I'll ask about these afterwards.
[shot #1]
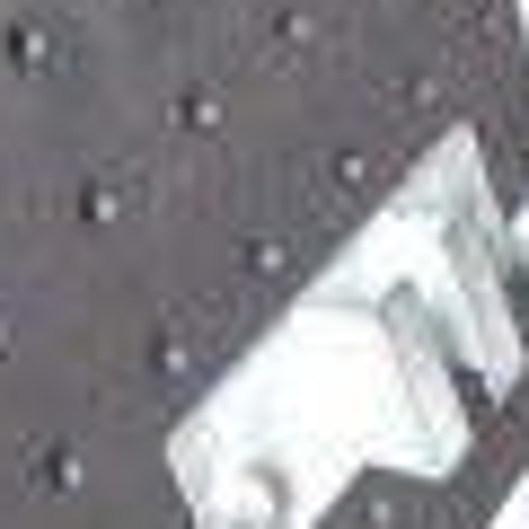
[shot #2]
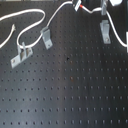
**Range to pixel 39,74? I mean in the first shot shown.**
152 mm

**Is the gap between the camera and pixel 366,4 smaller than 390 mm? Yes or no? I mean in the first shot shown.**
Yes

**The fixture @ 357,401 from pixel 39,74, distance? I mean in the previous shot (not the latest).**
73 mm

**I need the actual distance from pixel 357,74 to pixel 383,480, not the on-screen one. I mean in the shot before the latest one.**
62 mm

